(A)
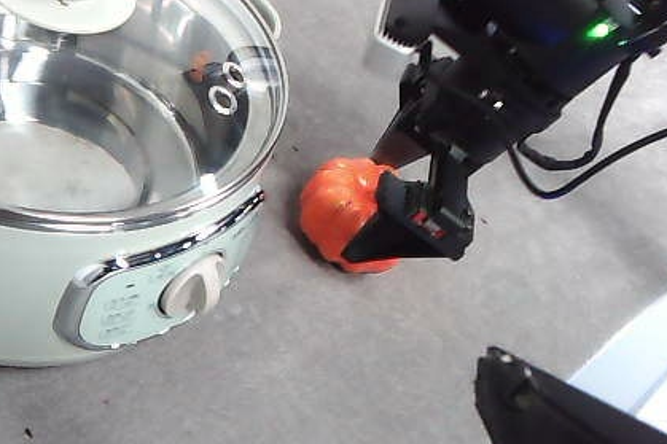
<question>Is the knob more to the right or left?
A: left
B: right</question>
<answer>A</answer>
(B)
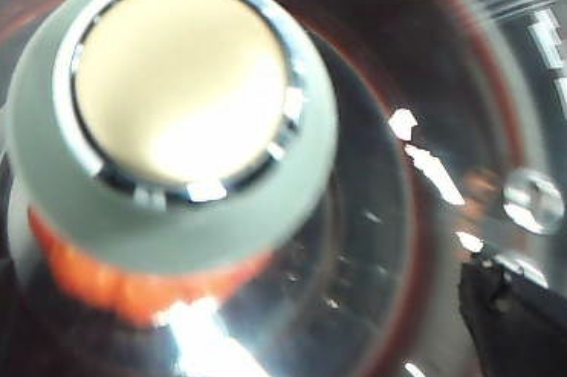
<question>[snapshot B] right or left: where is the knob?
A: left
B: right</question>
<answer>A</answer>
